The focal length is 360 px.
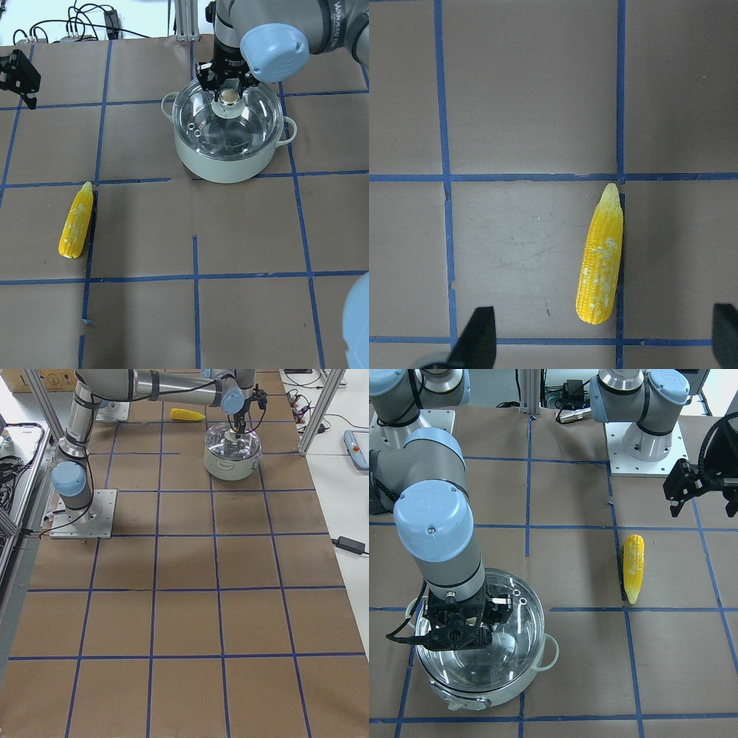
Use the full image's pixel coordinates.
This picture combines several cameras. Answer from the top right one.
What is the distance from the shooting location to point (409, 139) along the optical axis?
19.69 inches

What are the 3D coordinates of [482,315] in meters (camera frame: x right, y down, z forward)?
(-0.027, 0.050, 0.137)

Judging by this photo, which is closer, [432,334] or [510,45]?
[510,45]

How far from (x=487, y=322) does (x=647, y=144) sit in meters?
0.388

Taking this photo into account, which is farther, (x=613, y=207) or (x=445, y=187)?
(x=445, y=187)

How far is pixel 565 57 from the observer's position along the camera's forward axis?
1.540 feet

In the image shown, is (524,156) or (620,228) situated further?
(524,156)

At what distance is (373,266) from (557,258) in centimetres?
26.6

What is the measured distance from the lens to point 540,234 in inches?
19.79

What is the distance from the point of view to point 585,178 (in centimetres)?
48.8

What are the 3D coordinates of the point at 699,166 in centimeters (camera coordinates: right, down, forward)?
(19.8, -2.4, 47.2)

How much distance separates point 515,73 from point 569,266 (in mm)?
275

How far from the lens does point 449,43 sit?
1.573ft

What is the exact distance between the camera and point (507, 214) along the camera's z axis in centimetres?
50.3

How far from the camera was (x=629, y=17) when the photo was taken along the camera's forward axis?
1.497 feet

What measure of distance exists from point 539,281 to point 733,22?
0.433 metres

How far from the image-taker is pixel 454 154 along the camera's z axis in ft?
1.633

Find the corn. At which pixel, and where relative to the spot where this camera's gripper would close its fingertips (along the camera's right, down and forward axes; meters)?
[602,261], offset (0.041, 0.040, 0.292)
